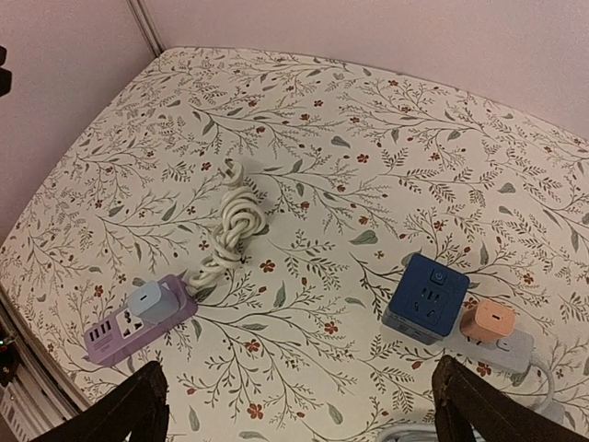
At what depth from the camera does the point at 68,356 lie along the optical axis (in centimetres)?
33.7

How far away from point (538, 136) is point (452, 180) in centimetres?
21.9

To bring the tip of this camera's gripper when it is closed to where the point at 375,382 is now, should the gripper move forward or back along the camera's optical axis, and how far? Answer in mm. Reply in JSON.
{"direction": "forward", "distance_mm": 195}

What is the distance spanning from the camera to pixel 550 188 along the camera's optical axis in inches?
14.35

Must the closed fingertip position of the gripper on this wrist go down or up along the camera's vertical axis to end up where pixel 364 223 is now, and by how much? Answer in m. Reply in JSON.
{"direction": "up", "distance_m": 0.048}

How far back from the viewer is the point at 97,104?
0.648m

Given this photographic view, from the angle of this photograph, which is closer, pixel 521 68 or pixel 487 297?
pixel 487 297

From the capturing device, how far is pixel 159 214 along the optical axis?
1.428 ft

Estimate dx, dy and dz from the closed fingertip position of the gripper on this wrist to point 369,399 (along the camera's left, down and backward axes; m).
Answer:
(-0.074, 0.131, -0.187)

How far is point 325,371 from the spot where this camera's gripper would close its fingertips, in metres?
0.236

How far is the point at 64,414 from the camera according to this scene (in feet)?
0.962

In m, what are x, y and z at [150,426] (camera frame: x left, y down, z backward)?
(0.046, 0.066, -0.078)

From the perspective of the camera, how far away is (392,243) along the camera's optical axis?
36.3 cm

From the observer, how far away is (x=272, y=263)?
372 mm

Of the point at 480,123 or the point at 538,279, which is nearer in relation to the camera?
the point at 538,279

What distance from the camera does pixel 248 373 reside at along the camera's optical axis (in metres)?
0.310

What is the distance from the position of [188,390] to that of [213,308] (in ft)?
0.342

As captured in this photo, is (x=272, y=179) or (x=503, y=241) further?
(x=272, y=179)

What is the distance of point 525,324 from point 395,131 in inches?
12.90

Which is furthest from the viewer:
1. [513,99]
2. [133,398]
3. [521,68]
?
[513,99]

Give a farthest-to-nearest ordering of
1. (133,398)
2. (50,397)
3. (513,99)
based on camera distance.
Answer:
(513,99) → (50,397) → (133,398)

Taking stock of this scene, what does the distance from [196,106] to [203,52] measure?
219 mm

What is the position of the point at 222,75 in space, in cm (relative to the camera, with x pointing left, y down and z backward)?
(15.3, -30.0, -59.6)

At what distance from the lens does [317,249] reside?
0.373 metres

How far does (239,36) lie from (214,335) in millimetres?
608

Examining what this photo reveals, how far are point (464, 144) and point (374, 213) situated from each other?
7.66 inches

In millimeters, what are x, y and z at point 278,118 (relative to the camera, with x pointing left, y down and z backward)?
(29, -166, -499)
